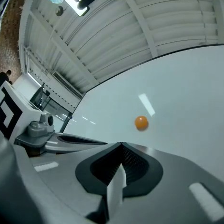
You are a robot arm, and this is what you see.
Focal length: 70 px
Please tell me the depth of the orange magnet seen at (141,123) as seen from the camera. about 0.155 meters
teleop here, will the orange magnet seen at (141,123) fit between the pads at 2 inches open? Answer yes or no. yes
